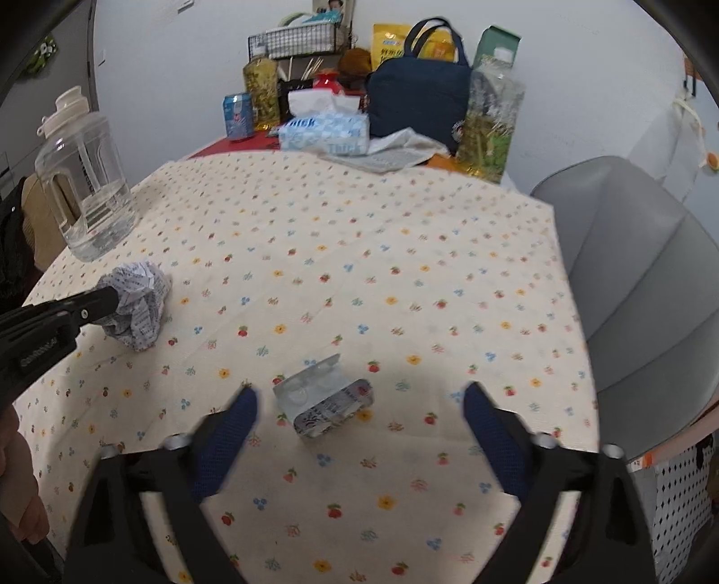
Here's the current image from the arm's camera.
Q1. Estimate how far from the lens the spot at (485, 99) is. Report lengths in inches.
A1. Roughly 11.3 inches.

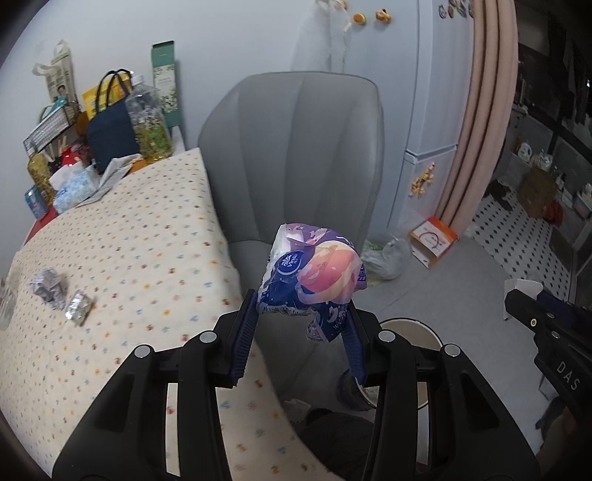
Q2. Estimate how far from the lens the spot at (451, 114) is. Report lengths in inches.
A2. Roughly 27.7 inches.

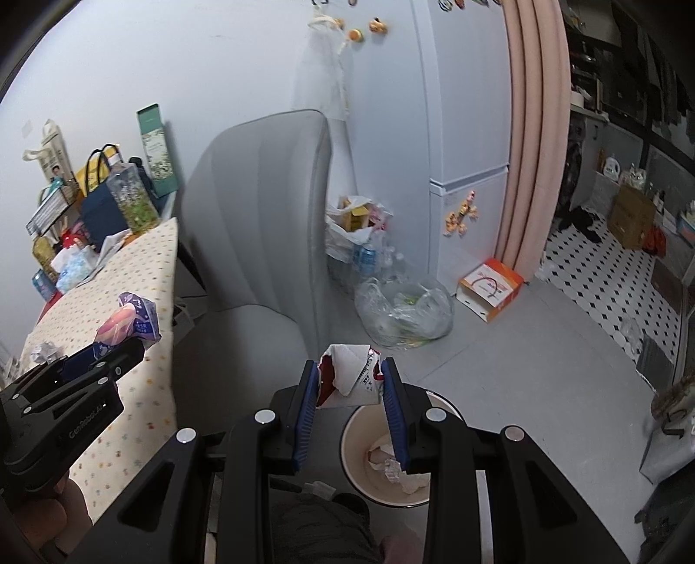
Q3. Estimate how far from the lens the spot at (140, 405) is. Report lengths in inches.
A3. Roughly 7.8 inches.

